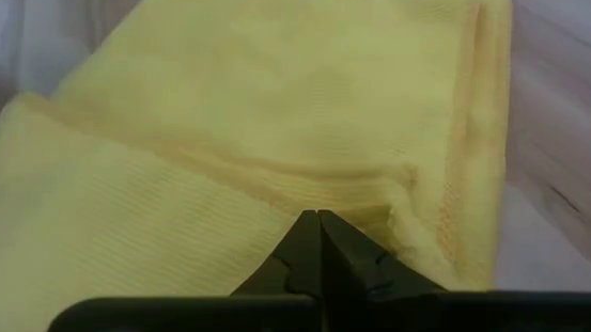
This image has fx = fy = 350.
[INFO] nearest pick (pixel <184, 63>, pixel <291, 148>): Pixel <291, 148>
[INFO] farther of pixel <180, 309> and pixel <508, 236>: Pixel <508, 236>
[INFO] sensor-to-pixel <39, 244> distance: 12.0 cm
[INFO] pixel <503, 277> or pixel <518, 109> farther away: Pixel <518, 109>
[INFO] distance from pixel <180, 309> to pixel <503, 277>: 10.3 cm
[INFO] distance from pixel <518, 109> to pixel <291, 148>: 9.0 cm
